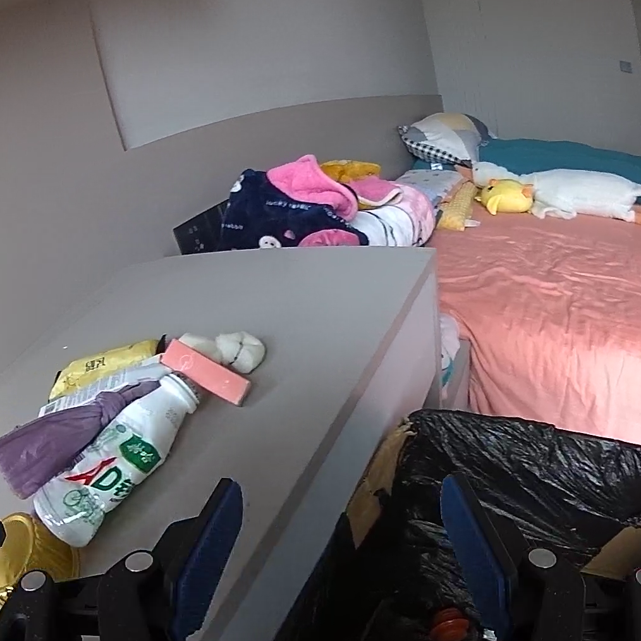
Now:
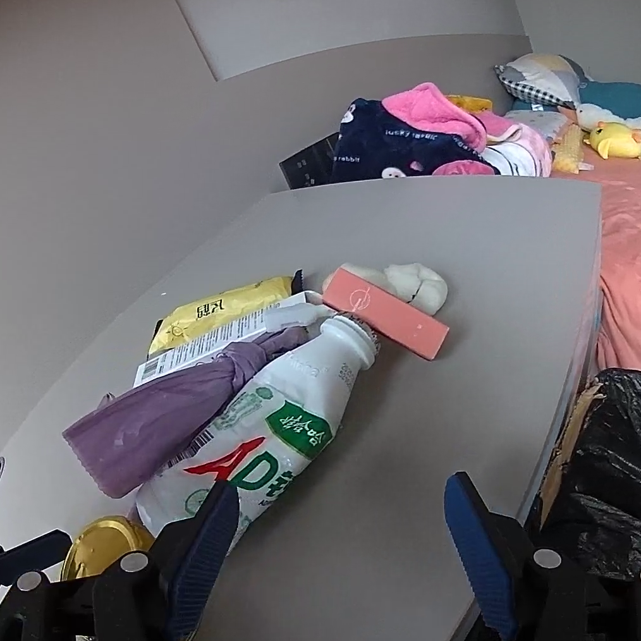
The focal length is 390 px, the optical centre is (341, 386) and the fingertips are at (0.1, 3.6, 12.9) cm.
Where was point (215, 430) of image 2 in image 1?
[87, 453]
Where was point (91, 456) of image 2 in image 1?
[5, 464]
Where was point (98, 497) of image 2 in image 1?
[10, 497]
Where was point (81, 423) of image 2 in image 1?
[0, 441]
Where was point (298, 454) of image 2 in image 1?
[136, 469]
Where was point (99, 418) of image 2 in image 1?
[11, 439]
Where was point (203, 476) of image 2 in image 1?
[76, 482]
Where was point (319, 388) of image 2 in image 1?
[151, 425]
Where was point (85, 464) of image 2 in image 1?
[1, 471]
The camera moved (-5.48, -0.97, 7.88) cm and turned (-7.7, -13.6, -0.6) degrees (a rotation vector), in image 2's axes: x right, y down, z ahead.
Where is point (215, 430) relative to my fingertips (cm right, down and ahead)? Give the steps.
Match in image 1: (87, 453)
Lens distortion: too large to triangulate
Estimated depth ≈ 17.9 cm
Right of the camera ≈ -6.0 cm
Down from the camera ≈ 2.1 cm
Offset = (right, down, depth) - fingertips = (-6.0, 2.1, 17.9) - (0.1, 3.6, 12.9) = (-6.1, -1.5, 5.0) cm
Between the fingers? no
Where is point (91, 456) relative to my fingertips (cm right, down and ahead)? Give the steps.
Match in image 1: (5, 464)
Lens distortion: too large to triangulate
Estimated depth ≈ 14.1 cm
Right of the camera ≈ -10.8 cm
Down from the camera ≈ 3.0 cm
Offset = (right, down, depth) - fingertips = (-10.8, 3.0, 14.1) - (0.1, 3.6, 12.9) = (-10.9, -0.6, 1.2) cm
Between the fingers? no
